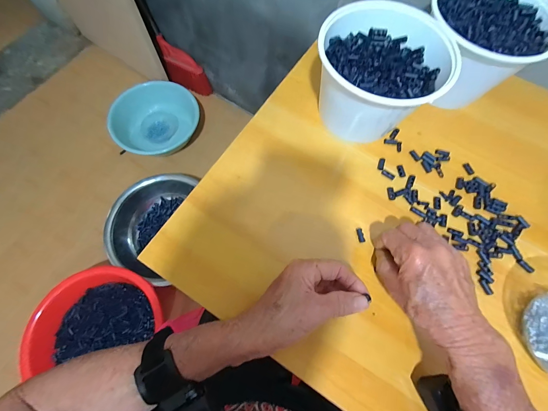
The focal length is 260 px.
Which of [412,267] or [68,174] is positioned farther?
[68,174]

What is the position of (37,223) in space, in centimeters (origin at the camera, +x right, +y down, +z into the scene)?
(-75.4, 5.8, 80.9)

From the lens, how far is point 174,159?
3.069 ft

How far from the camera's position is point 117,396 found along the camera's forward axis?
22.8 cm

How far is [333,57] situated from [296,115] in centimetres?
9.5

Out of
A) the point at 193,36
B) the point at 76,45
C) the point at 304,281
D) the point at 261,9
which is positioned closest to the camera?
the point at 304,281

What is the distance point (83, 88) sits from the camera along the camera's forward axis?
3.160 feet

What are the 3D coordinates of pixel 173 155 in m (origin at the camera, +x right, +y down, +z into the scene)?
(-0.365, -0.181, 0.934)

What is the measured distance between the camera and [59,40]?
3.556 feet

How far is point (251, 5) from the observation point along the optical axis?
0.61 m

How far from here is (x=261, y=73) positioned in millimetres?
799

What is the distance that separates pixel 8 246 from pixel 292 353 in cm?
93.1

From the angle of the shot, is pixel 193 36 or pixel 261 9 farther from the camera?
pixel 193 36

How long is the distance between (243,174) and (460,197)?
0.31 meters

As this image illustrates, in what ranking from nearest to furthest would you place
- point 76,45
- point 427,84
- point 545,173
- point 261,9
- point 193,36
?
1. point 427,84
2. point 545,173
3. point 261,9
4. point 193,36
5. point 76,45

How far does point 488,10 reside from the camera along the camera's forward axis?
358 millimetres

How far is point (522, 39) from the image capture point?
0.35m

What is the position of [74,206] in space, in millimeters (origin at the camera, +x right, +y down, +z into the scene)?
(-681, 2, 869)

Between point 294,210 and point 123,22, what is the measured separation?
1187 mm

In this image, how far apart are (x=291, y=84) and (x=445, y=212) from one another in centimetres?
30.1

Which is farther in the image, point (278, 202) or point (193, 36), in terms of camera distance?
point (193, 36)

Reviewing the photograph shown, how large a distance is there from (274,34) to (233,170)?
47.8 cm

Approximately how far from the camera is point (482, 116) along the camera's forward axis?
431mm
